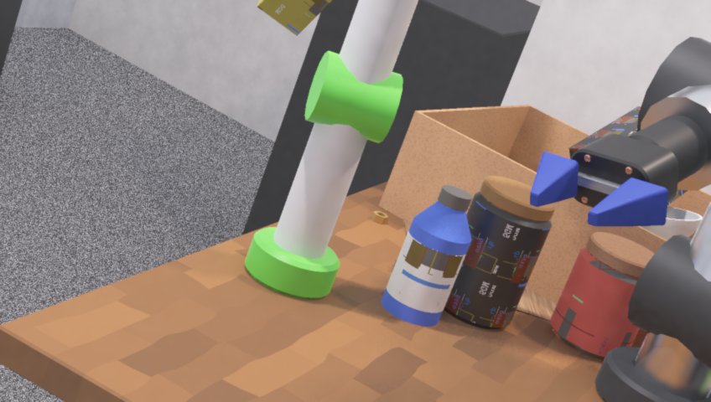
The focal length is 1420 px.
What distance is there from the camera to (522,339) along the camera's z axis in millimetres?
1396

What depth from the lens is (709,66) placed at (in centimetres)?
108.8

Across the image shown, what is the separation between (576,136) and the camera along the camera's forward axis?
71.43 inches

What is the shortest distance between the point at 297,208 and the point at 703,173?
1.260 feet

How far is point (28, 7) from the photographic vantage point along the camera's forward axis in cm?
497.1

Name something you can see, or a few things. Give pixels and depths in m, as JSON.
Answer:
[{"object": "nut", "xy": [380, 217], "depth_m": 1.571}]

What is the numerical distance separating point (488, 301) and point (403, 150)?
29.6 cm

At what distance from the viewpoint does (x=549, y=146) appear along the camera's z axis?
1835 millimetres

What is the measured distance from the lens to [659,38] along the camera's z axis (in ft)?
6.574

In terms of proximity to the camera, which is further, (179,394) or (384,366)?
(384,366)

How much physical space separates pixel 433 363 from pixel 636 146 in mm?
341

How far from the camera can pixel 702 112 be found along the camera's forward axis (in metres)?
1.048

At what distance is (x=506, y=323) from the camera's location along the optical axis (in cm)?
139.2

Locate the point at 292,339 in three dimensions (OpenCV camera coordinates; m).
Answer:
(-0.054, 0.118, 1.204)

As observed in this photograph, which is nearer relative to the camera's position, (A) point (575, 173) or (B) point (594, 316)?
(A) point (575, 173)

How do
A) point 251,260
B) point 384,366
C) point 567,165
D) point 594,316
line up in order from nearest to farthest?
point 567,165
point 384,366
point 251,260
point 594,316

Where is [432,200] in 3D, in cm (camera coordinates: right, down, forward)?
(8.6, 0.0, 159.6)

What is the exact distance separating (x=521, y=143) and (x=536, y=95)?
250mm
